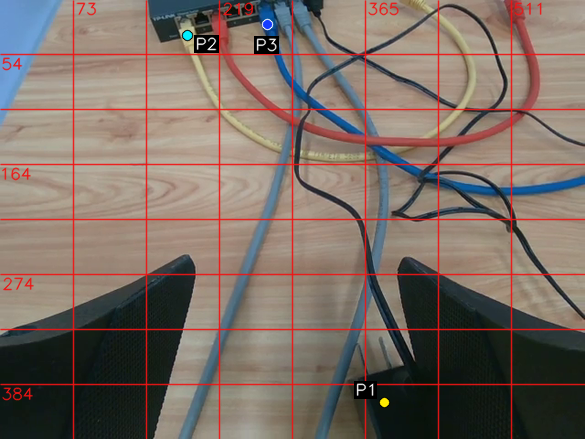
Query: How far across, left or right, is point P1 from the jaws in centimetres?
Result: right: 3.2
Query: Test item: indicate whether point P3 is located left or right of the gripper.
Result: left
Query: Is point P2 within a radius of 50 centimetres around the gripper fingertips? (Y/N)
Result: Y.
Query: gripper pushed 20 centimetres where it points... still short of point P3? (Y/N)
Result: Y.
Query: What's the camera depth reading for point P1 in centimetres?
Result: 12.5
